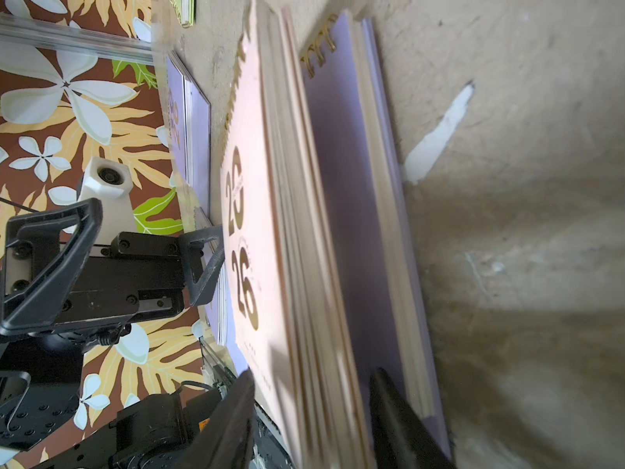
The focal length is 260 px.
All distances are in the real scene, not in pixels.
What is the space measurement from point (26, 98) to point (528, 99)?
2.970ft

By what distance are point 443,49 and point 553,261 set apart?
64 millimetres

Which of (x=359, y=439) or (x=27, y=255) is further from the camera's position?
(x=27, y=255)

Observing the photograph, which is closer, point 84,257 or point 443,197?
point 443,197

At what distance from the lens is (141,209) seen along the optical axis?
0.67 metres

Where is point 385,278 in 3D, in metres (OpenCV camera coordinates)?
(0.026, 0.014, 0.093)

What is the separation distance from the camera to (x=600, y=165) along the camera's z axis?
0.06m

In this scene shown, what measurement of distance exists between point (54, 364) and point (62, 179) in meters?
0.54

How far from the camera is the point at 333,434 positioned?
70mm

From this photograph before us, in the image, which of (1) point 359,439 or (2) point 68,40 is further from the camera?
(2) point 68,40

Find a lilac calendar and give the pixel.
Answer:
(347, 194)

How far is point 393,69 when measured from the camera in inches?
3.79

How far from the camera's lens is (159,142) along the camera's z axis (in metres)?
0.72

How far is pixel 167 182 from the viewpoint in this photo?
71.4 cm

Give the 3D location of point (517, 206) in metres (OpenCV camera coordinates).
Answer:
(0.055, -0.007, 0.071)

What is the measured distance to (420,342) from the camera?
0.311 feet

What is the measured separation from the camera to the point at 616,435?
6.2cm

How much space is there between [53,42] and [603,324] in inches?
38.50
